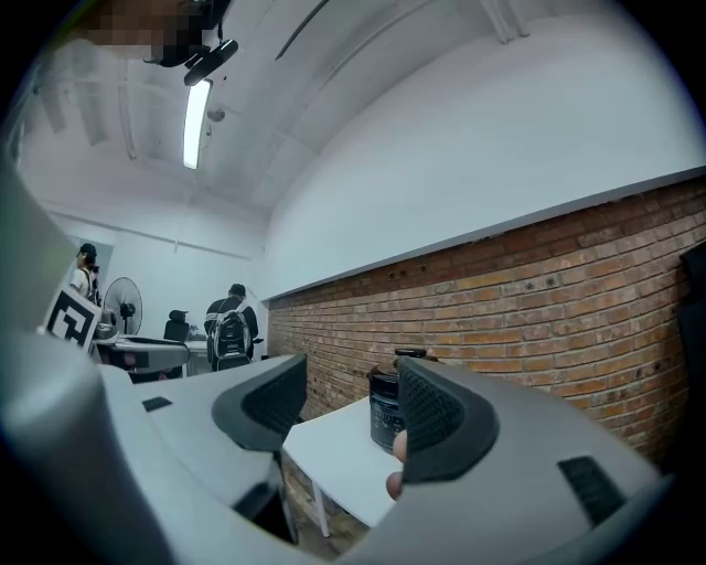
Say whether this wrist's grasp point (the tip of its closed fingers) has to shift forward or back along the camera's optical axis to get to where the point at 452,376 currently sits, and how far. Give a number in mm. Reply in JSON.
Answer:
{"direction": "back", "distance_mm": 48}

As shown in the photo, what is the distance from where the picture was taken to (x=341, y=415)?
0.535 m

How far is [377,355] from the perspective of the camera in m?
0.907

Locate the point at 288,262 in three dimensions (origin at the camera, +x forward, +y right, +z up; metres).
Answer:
(1.806, -0.727, 0.173)

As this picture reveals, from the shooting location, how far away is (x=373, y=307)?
1.007 m

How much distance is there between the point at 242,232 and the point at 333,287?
254.4cm

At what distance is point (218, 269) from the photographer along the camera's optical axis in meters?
2.367

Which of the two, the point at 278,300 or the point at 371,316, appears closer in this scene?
the point at 371,316

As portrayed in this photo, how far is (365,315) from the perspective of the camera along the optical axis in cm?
104.2

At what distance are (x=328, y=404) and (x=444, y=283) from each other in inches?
49.21

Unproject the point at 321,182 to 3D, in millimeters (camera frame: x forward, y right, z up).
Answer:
(1543, -319, 957)

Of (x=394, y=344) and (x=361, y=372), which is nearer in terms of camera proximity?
(x=394, y=344)

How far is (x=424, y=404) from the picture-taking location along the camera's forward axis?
6.3 cm

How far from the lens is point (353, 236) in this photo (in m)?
1.028

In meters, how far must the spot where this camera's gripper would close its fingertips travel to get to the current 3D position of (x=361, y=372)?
1.021

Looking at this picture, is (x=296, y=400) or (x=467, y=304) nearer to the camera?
(x=296, y=400)

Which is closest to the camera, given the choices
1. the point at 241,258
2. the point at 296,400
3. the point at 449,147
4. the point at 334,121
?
the point at 296,400

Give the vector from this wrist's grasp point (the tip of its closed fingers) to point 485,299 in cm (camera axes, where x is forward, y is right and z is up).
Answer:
(46.1, 54.1, -3.6)

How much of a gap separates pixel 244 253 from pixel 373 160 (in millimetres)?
2727

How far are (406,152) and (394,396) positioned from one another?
1.099 m

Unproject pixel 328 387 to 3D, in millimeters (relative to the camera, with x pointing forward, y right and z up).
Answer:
(1179, -198, -876)

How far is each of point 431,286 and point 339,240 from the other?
675 mm

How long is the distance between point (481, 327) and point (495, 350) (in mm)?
108

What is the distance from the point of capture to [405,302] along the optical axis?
0.851m

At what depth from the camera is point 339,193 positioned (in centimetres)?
124.1

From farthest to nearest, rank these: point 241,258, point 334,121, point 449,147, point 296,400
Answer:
point 241,258
point 334,121
point 449,147
point 296,400

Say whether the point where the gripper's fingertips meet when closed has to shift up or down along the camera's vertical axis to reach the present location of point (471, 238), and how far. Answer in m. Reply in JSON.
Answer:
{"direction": "up", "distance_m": 0.210}
